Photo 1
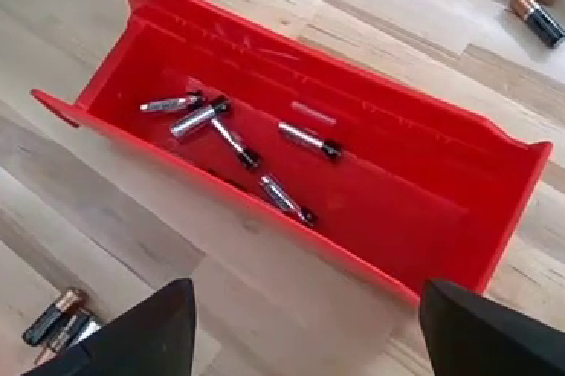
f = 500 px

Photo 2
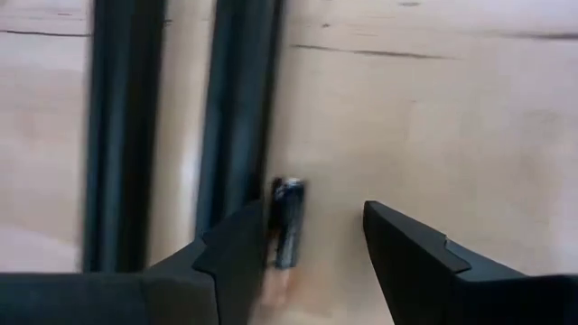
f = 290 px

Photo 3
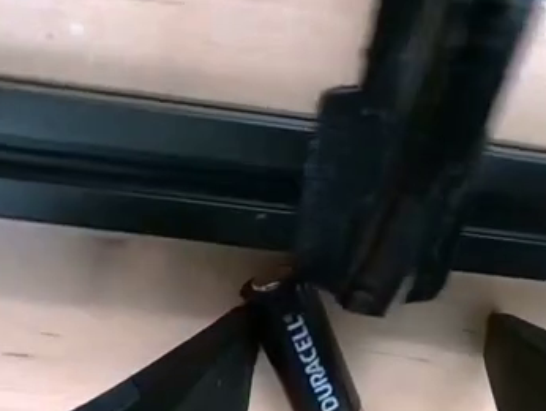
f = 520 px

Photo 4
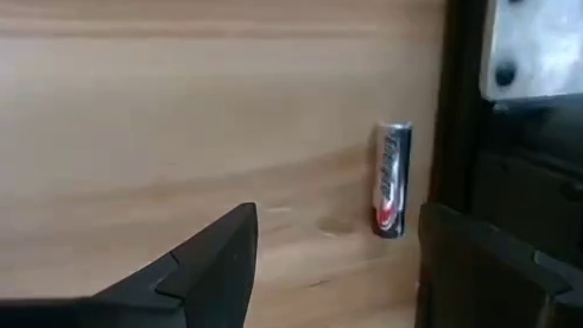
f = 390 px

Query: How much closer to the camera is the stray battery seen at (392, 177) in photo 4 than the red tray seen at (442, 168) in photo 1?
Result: 5.8 inches
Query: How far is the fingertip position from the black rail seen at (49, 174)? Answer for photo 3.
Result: approx. 2.7 inches
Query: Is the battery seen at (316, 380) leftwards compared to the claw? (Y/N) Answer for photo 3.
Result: Y
